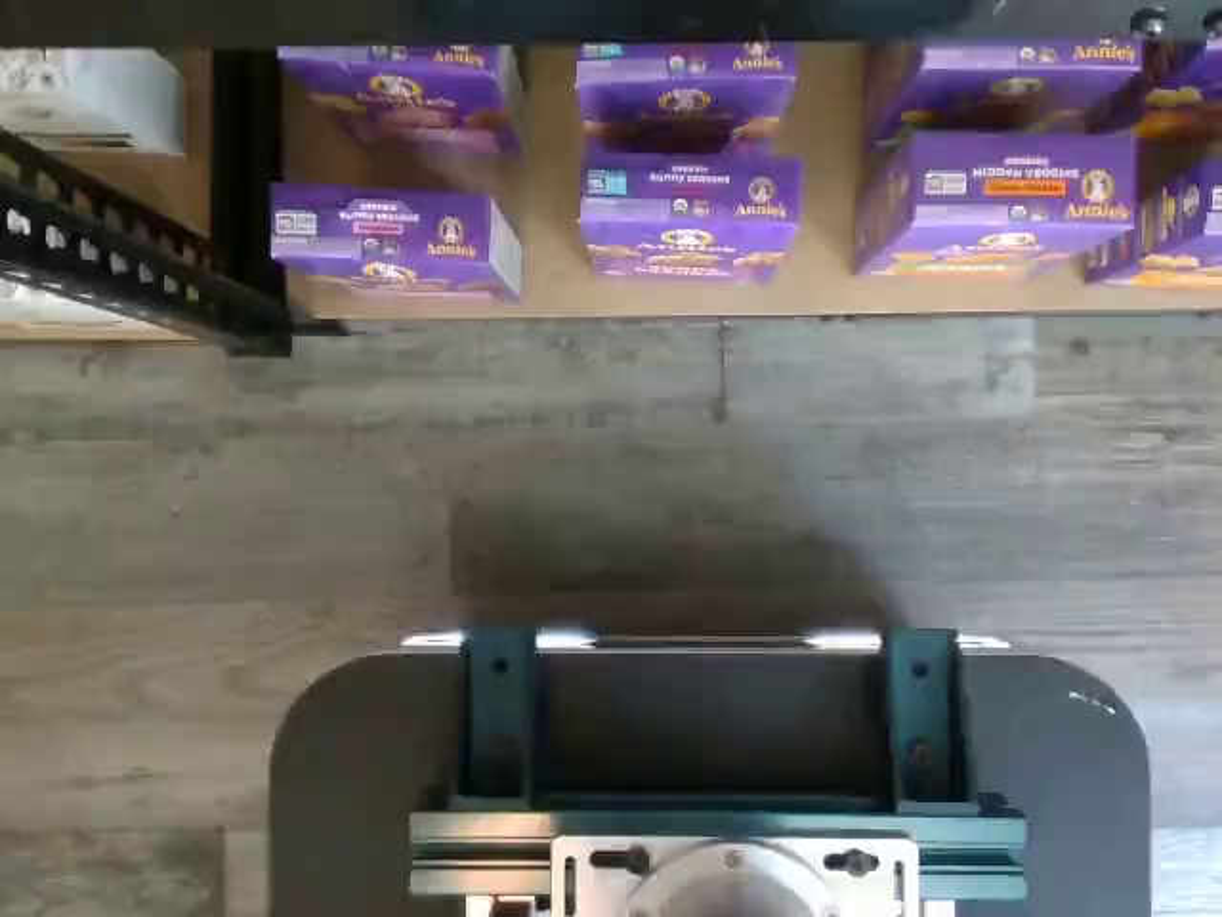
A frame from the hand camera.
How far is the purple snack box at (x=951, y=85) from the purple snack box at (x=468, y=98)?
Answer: approx. 32.5 cm
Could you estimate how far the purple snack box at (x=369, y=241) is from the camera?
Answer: approx. 73.6 cm
